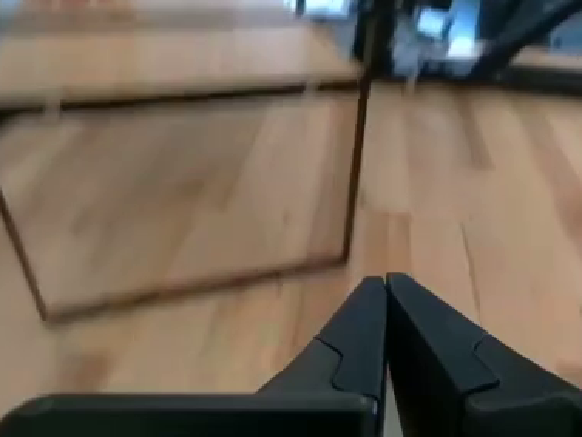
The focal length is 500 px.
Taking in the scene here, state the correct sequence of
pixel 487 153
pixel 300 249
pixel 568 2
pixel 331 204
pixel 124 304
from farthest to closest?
pixel 568 2
pixel 487 153
pixel 331 204
pixel 300 249
pixel 124 304

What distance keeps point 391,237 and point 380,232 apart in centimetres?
1.0

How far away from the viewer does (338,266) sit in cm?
37.3

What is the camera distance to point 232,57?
0.300 m

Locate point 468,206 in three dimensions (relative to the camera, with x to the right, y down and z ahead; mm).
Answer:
(159, -11, 435)

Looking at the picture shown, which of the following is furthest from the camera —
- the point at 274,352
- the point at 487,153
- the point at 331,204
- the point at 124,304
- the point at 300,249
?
the point at 487,153

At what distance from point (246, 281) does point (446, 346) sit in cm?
29.4

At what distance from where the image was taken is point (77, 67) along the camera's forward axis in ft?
0.905

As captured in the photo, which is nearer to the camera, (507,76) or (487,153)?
(487,153)

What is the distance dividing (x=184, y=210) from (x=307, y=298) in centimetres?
13.9

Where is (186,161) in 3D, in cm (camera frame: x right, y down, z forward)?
(-9.8, -5.4, 48.2)

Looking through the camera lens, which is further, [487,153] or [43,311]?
[487,153]

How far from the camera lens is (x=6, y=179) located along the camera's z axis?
44.9cm

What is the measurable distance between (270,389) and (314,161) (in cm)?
43.6

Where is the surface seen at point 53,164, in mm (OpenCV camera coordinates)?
(-214, -49, 472)

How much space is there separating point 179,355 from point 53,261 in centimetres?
13.0

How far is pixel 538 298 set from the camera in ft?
1.135

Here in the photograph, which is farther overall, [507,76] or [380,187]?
[507,76]

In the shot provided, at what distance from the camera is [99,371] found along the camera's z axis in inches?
11.79

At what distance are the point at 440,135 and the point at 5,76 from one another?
1.372ft

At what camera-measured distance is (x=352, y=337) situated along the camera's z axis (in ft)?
0.244

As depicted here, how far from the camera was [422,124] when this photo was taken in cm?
56.2

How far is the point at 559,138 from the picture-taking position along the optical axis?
1.786 feet
